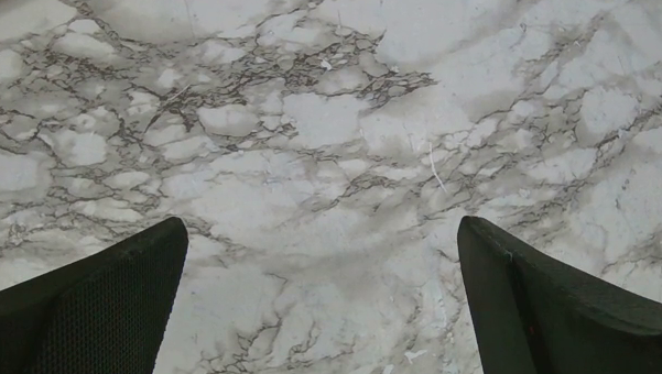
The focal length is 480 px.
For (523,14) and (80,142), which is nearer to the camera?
(80,142)

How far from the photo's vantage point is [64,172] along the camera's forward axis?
0.301 meters

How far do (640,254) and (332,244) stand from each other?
0.285 meters

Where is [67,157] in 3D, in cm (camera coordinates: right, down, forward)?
(-16.5, -1.9, 30.2)

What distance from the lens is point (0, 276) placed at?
0.943ft

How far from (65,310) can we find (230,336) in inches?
9.70

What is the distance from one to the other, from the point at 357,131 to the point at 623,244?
26.2 centimetres

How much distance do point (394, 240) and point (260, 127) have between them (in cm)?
12.8

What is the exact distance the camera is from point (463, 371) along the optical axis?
1.184 feet

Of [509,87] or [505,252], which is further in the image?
[509,87]

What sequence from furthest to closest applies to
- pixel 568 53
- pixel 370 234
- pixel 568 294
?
pixel 568 53
pixel 370 234
pixel 568 294

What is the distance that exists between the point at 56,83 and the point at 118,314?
25.4 centimetres

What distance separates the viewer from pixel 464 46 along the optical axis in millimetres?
386

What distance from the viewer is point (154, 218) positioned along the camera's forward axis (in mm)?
313

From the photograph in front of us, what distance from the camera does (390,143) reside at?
1.185ft

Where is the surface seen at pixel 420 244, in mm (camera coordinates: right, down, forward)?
(68, 43, 361)

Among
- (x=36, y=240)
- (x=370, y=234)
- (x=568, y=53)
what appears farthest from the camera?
(x=568, y=53)

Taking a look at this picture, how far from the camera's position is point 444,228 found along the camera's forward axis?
36.7 centimetres

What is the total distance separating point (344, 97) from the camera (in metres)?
0.354

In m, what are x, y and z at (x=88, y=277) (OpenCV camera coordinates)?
(-0.047, 0.018, 0.095)

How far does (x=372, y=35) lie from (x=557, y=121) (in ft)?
0.589

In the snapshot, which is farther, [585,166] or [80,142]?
[585,166]

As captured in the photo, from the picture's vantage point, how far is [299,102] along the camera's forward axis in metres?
0.345
